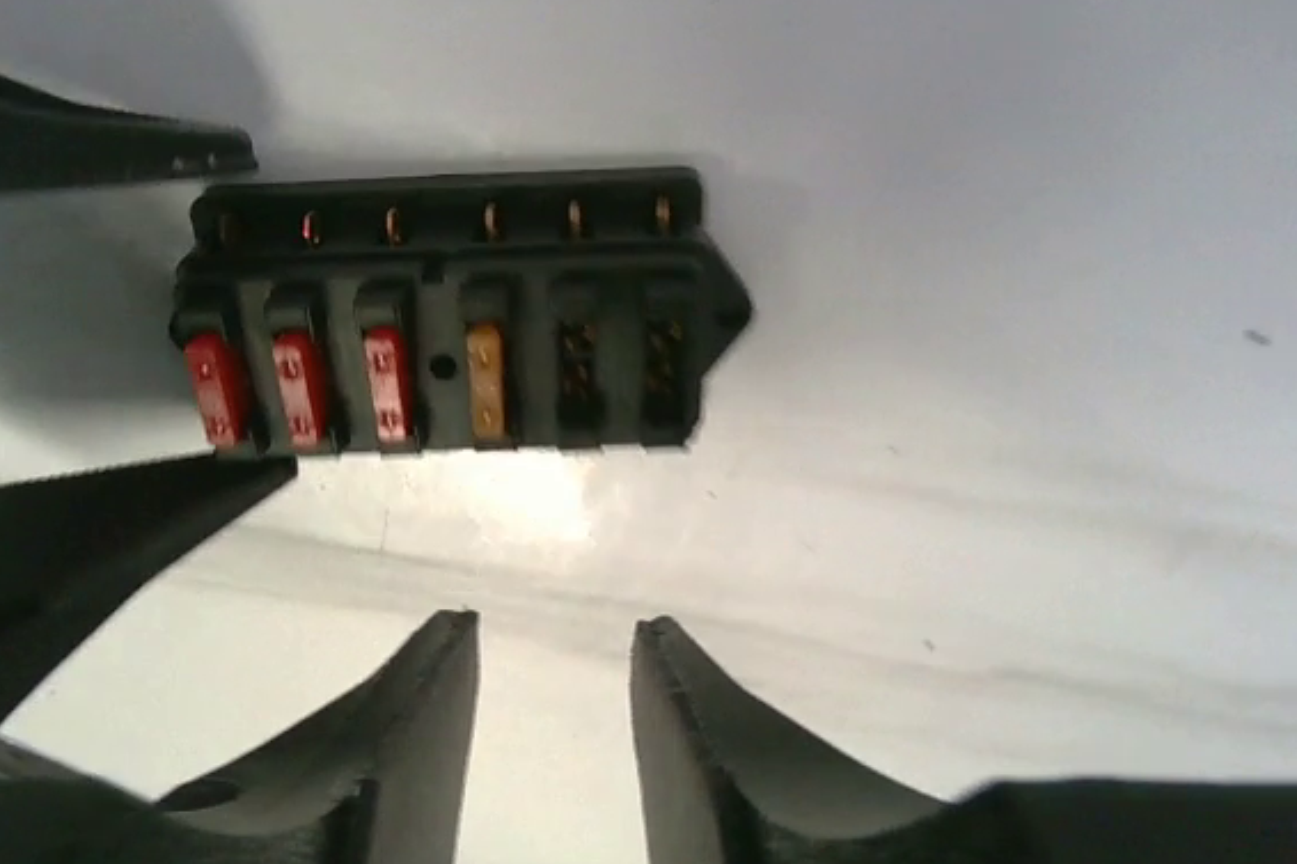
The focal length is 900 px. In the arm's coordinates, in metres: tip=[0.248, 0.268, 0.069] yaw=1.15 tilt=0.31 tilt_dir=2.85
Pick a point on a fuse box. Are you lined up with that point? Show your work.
Fuse box: pixel (464, 310)
Going straight down, the gripper lands at: (557, 463)
Error right in the image ≈ -0.013 m
Error up in the image ≈ 0.046 m
Image right, in the arm's axes = (cos(yaw), sin(yaw)) = (cos(1.15), sin(1.15)) = (0.408, 0.913)
Image up, in the arm's axes = (-sin(yaw), cos(yaw)) = (-0.913, 0.408)
Move = error right × image right + error up × image up = -0.013 × (0.408, 0.913) + 0.046 × (-0.913, 0.408) = (-0.047, 0.007) m
Goal = tip + move = (0.248, 0.268) + (-0.047, 0.007) = (0.201, 0.275) m
Length of the move = √((-0.047)² + 0.007²) = 0.048 m
Lined up (within 0.02 m)? 0.048 ≥ 0.02, so no
